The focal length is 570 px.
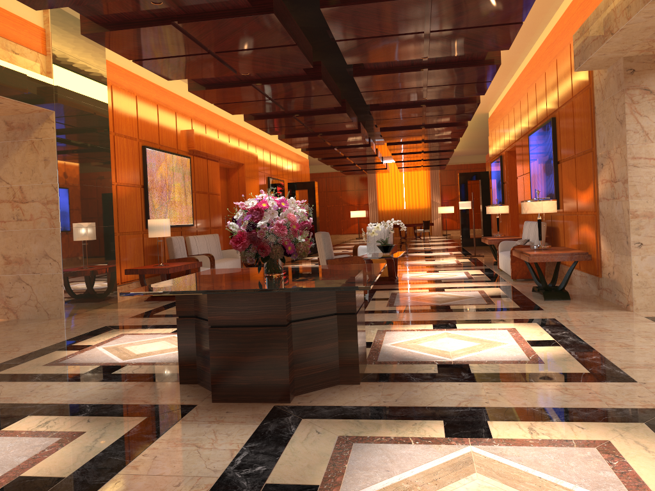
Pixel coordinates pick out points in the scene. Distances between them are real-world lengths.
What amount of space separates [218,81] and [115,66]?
1.81 metres

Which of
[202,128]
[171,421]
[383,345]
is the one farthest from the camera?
[202,128]

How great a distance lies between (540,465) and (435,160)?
20.6 meters

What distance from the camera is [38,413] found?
142 inches

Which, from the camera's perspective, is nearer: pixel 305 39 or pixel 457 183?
pixel 305 39

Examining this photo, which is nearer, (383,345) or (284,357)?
(284,357)

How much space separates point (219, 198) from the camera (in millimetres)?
13649

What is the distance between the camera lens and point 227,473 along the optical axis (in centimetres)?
261

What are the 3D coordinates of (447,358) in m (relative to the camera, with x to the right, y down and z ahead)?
(0.95, 1.08, 4.48)

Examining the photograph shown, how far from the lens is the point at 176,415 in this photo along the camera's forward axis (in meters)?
3.44

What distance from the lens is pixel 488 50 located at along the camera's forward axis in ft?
24.7

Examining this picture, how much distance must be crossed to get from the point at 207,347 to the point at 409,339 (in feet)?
6.88

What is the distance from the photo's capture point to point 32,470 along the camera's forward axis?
274 centimetres

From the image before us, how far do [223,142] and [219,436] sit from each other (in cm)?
1120

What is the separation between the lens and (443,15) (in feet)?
20.0

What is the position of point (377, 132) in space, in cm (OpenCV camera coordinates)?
(180, -323, 2032)

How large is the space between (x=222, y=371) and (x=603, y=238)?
209 inches

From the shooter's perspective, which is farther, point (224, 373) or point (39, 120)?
point (39, 120)

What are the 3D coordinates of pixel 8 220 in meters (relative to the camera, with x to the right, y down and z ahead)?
(-4.28, -0.03, 7.61)

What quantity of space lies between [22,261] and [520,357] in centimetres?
644

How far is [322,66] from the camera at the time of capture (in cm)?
877

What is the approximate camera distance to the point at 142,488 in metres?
2.50

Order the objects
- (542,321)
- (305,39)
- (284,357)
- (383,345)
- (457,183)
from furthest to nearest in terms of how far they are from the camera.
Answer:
(457,183) → (305,39) → (542,321) → (383,345) → (284,357)
